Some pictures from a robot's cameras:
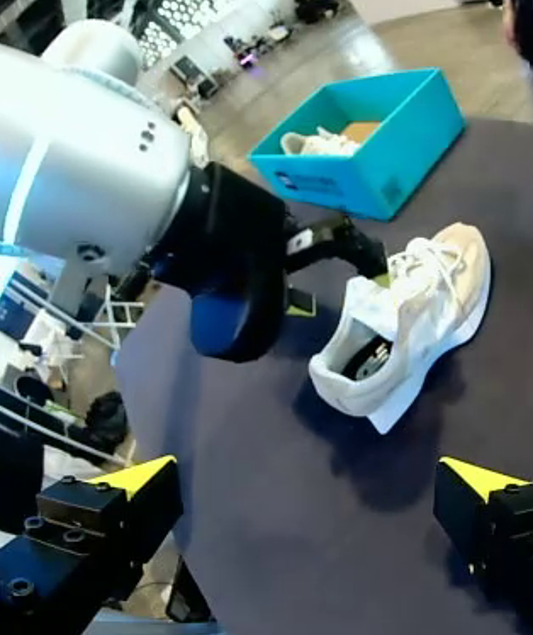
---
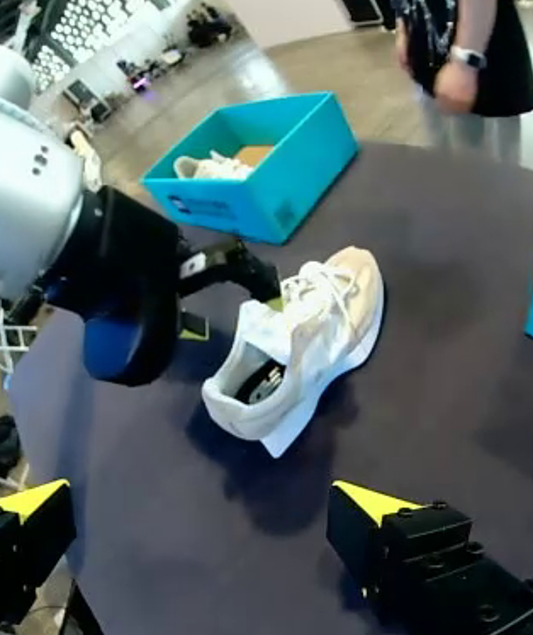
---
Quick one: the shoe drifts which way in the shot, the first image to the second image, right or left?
left

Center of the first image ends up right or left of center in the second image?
left

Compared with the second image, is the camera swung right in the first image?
no

